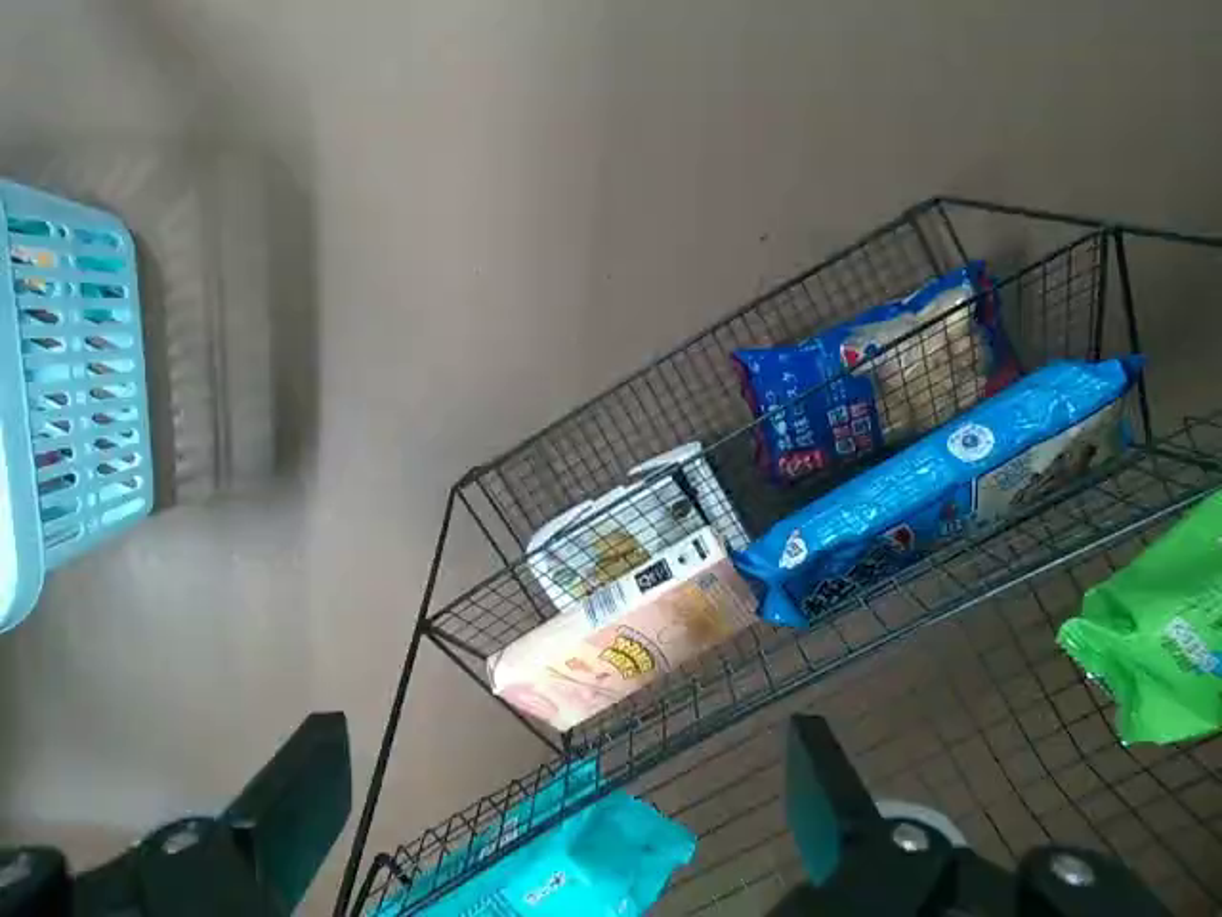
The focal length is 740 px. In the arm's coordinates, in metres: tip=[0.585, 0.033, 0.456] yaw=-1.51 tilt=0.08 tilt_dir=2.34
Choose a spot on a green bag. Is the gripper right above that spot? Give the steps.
Green bag: at (1158, 640)
Where the gripper would land: (638, 437)
Offset right in the image ≈ 0.160 m
Offset up in the image ≈ -0.006 m
Image right, in the arm's axes = (cos(yaw), sin(yaw)) = (cos(-1.51), sin(-1.51)) = (0.061, -0.998)
Image up, in the arm's axes = (-sin(yaw), cos(yaw)) = (0.998, 0.061)
Move = offset right * image right + offset up * image up = 0.160 * (0.061, -0.998) + (-0.006) * (0.998, 0.061) = (0.004, -0.160) m
New position = tip + move = (0.585, 0.033) + (0.004, -0.160) = (0.589, -0.127) m
Length of the move = sqrt(0.004^2 + (-0.160)^2) = 0.160 m
Lined up (within 0.02 m)? 0.160 >= 0.02, so no
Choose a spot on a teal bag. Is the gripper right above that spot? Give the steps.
Teal bag: at (571, 860)
Where the gripper would land: (638, 437)
Offset right in the image ≈ -0.009 m
Offset up in the image ≈ -0.086 m
Image right, in the arm's axes = (cos(yaw), sin(yaw)) = (cos(-1.51), sin(-1.51)) = (0.061, -0.998)
Image up, in the arm's axes = (-sin(yaw), cos(yaw)) = (0.998, 0.061)
Move = offset right * image right + offset up * image up = -0.009 * (0.061, -0.998) + (-0.086) * (0.998, 0.061) = (-0.086, 0.004) m
New position = tip + move = (0.585, 0.033) + (-0.086, 0.004) = (0.499, 0.037) m
Length of the move = sqrt((-0.086)^2 + 0.004^2) = 0.086 m
Lined up (within 0.02 m)? 0.086 >= 0.02, so no
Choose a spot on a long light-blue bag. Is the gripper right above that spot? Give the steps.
Long light-blue bag: at (946, 490)
Where the gripper would land: (638, 437)
Offset right in the image ≈ 0.166 m
Offset up in the image ≈ 0.001 m
Image right, in the arm's axes = (cos(yaw), sin(yaw)) = (cos(-1.51), sin(-1.51)) = (0.061, -0.998)
Image up, in the arm's axes = (-sin(yaw), cos(yaw)) = (0.998, 0.061)
Move = offset right * image right + offset up * image up = 0.166 * (0.061, -0.998) + 0.001 * (0.998, 0.061) = (0.011, -0.166) m
New position = tip + move = (0.585, 0.033) + (0.011, -0.166) = (0.596, -0.133) m
Length of the move = sqrt(0.011^2 + (-0.166)^2) = 0.166 m
Lined up (within 0.02 m)? 0.166 >= 0.02, so no
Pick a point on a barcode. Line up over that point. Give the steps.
Barcode: at (602, 604)
Where the gripper would land: (638, 437)
Offset right in the image ≈ -0.014 m
Offset up in the image ≈ -0.068 m
Image right, in the arm's axes = (cos(yaw), sin(yaw)) = (cos(-1.51), sin(-1.51)) = (0.061, -0.998)
Image up, in the arm's axes = (-sin(yaw), cos(yaw)) = (0.998, 0.061)
Move = offset right * image right + offset up * image up = -0.014 * (0.061, -0.998) + (-0.068) * (0.998, 0.061) = (-0.069, 0.010) m
New position = tip + move = (0.585, 0.033) + (-0.069, 0.010) = (0.516, 0.043) m
Length of the move = sqrt((-0.069)^2 + 0.010^2) = 0.070 m
Lined up to begin with (within 0.02 m)? 0.070 >= 0.02, so no
